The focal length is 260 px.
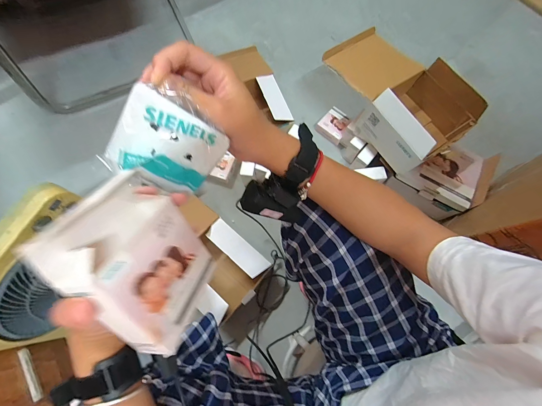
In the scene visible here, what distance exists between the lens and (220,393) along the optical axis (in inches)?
14.55

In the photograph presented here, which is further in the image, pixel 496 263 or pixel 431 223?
pixel 431 223

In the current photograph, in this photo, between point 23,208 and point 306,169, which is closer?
point 306,169

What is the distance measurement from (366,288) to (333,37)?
1061 millimetres

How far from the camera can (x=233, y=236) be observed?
70.0 centimetres

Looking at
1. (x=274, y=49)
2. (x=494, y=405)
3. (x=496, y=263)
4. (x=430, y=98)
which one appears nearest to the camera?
(x=494, y=405)

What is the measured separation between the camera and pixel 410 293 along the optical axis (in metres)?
0.385

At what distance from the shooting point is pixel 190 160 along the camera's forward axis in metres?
0.244

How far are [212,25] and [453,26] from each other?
986 millimetres

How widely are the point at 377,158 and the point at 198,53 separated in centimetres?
65.4

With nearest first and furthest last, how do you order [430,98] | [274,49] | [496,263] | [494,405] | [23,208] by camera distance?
[494,405] < [496,263] < [23,208] < [430,98] < [274,49]

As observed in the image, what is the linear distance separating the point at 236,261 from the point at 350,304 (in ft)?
1.168

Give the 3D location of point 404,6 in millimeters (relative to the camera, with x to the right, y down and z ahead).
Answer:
(573, -846, 1116)

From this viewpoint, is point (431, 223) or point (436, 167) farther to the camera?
point (436, 167)

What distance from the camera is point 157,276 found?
20.8cm

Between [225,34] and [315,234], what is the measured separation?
1061 mm

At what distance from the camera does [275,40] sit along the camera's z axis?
3.425 ft

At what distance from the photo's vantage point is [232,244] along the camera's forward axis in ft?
2.264

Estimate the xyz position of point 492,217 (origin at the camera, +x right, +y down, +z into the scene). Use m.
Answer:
(0.522, 0.035, 0.611)

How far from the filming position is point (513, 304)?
193 mm

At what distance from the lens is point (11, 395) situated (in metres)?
0.495

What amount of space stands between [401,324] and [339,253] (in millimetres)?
153

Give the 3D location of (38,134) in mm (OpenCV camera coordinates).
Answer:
(-784, -230, 874)
